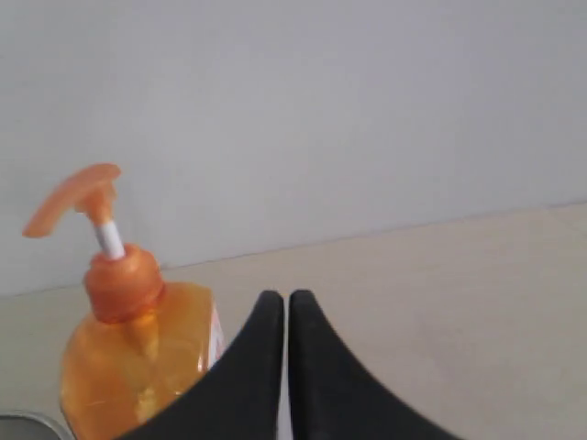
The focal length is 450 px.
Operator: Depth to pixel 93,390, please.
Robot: 8.7 inches
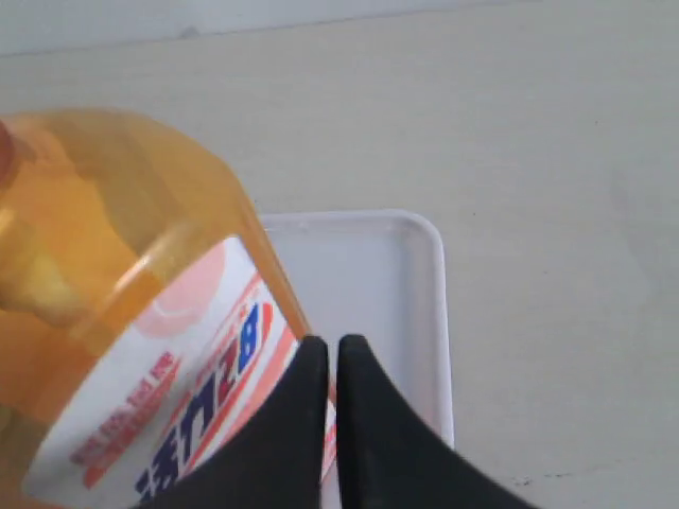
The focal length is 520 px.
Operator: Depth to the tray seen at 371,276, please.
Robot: 13.0 inches
